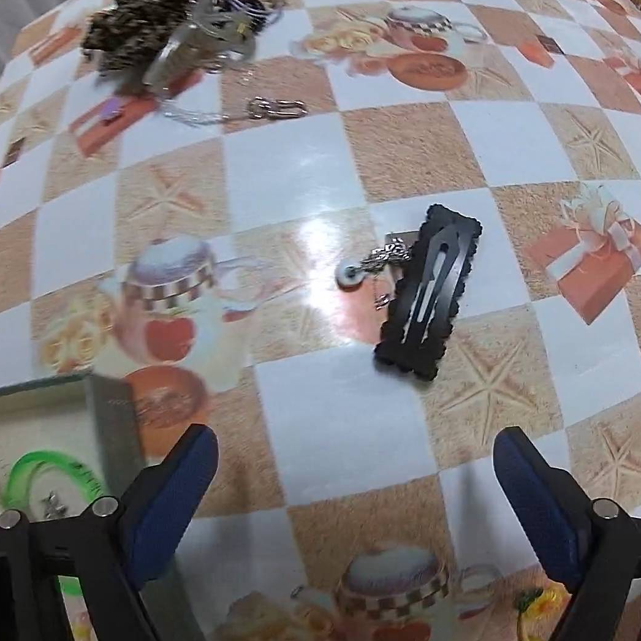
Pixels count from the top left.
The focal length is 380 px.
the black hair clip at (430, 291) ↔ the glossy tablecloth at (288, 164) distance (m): 0.096
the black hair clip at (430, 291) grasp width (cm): 2.8
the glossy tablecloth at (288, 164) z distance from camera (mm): 180
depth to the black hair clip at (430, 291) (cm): 16.2
